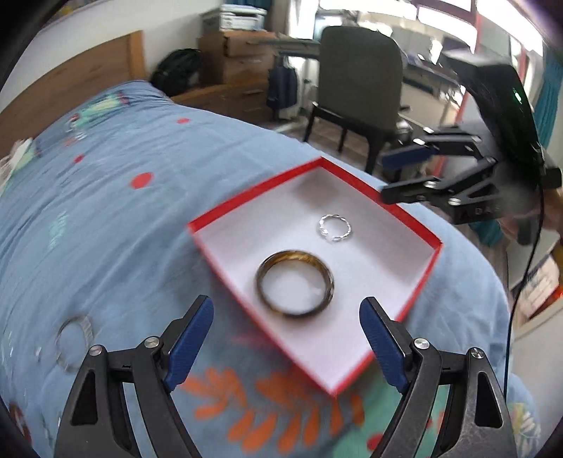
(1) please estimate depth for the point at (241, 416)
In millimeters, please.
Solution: 129 millimeters or so.
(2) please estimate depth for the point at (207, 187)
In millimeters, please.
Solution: 295 millimeters or so.
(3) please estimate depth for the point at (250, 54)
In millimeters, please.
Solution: 1129 millimeters or so.
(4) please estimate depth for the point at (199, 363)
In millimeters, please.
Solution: 154 millimeters or so.
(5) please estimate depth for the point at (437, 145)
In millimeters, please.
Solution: 156 millimeters or so.
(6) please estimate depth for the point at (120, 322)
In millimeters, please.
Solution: 161 millimeters or so.
